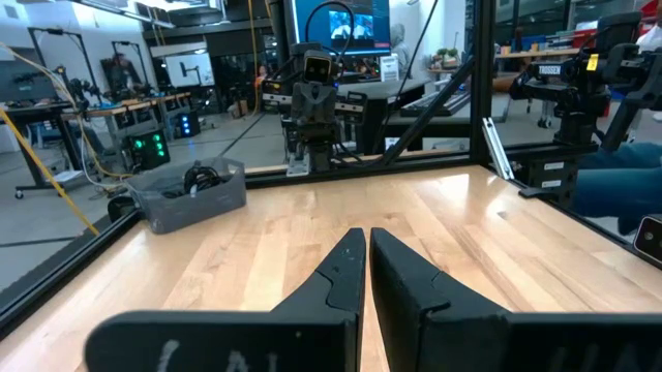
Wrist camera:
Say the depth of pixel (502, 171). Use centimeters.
67.9
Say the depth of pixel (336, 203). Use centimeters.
63.4
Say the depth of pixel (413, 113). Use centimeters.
102.1
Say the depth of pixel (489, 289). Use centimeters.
35.9
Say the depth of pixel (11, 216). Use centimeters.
320.2
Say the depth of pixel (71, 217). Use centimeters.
302.7
